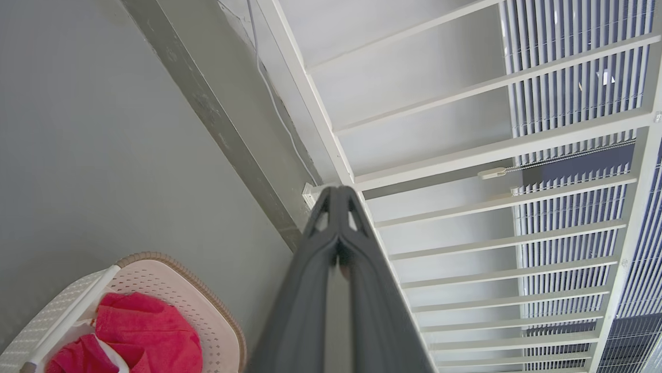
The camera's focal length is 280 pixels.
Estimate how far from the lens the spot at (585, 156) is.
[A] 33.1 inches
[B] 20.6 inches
[A] 33.1 inches
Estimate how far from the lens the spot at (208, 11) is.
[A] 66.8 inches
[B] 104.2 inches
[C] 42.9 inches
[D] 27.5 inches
[D] 27.5 inches
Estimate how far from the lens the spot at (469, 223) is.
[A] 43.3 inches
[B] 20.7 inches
[A] 43.3 inches
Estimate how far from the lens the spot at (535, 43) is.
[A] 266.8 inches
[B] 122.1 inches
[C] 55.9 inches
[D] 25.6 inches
[D] 25.6 inches
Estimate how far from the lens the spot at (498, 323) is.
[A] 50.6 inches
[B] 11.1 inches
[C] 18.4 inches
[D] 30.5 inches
[A] 50.6 inches
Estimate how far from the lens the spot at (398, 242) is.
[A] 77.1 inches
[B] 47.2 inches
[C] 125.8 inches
[B] 47.2 inches
